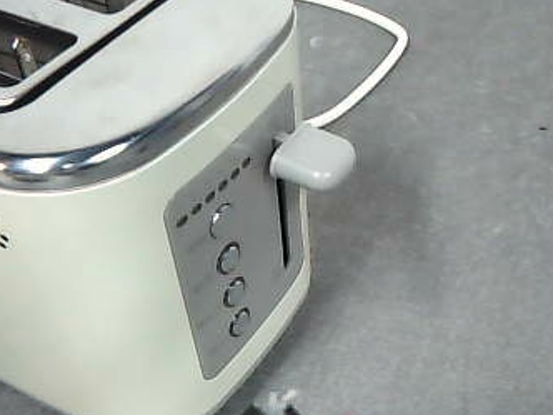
### When you look at this picture and think about how far things are from the camera, which would you say is nearer, the button at (313, 155) or the surface at (357, 345)?
Looks like the button at (313, 155).

### What's the distance to the surface at (480, 57) from the camera position? Measure in cm.
Depth: 57.6 cm.

### Quick one: depth of the surface at (493, 5)? Measure in cm.
Around 62.6 cm.

### How much deeper does the surface at (32, 324) sit in the image than the surface at (155, 180)? Measure in cm.
Estimated 4.1 cm.

### Not the pixel distance, the real one: how far is the surface at (155, 180) from the button at (313, 155)? Measure in cm.
It's about 7.4 cm.

### i need the depth for the surface at (172, 44)
Measure in cm.
Around 26.7 cm.

### Straight-line distance, the surface at (32, 324) to the surface at (172, 44)? Measure in cm.
They're about 11.8 cm apart.

